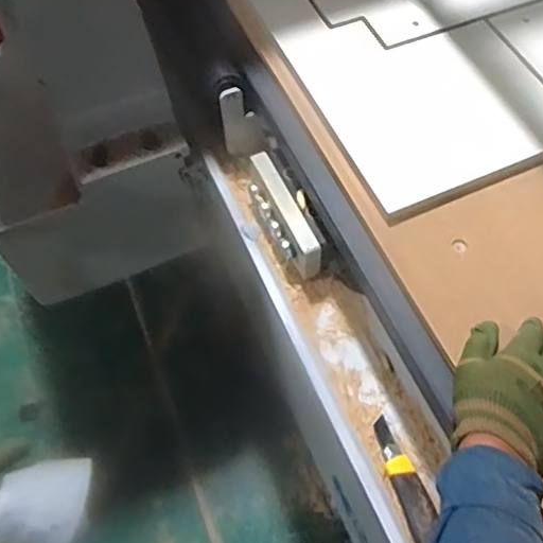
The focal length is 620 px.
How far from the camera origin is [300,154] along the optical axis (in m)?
0.78

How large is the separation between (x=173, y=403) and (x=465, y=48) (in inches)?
44.28

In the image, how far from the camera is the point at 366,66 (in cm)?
80.2

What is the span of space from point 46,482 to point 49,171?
535 millimetres

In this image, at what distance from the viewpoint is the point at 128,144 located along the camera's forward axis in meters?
0.91

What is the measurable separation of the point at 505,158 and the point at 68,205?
614 mm

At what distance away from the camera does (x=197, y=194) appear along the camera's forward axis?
0.99 metres

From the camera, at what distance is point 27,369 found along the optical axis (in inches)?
64.45

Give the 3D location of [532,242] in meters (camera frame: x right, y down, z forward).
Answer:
(0.300, -0.034, 0.685)

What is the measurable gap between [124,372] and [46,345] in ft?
0.78

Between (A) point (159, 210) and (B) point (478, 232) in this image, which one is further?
(A) point (159, 210)

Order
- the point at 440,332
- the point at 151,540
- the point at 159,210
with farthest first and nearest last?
the point at 151,540
the point at 159,210
the point at 440,332

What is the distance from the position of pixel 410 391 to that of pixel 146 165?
48.5 centimetres

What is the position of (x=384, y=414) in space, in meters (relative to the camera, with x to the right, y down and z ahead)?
(0.137, 0.169, 0.749)

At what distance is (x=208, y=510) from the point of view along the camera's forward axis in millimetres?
1465

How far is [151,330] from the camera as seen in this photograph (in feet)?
5.54

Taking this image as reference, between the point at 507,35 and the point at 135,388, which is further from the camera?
the point at 135,388

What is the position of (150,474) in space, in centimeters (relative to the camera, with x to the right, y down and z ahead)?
(-27.8, 46.8, 152.3)

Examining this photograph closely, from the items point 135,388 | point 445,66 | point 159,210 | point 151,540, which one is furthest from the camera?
point 135,388

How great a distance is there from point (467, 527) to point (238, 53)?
0.71 metres

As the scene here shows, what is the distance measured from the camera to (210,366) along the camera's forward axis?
161.7cm

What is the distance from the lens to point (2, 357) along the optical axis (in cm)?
170.2

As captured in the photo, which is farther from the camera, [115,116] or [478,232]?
[115,116]
